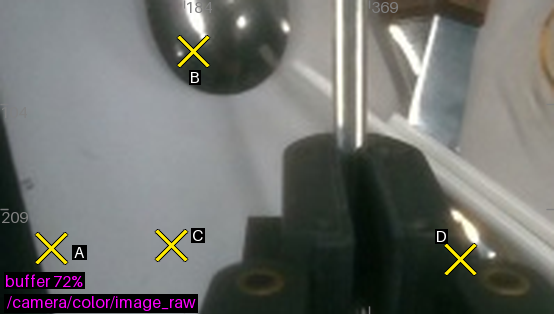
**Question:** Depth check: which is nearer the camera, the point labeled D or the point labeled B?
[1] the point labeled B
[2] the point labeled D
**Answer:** 2

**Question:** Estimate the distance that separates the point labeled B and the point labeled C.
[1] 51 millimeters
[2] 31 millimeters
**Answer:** 1

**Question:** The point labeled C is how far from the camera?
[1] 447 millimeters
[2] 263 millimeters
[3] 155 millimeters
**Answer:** 3

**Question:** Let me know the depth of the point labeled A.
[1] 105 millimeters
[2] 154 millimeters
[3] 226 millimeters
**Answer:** 2

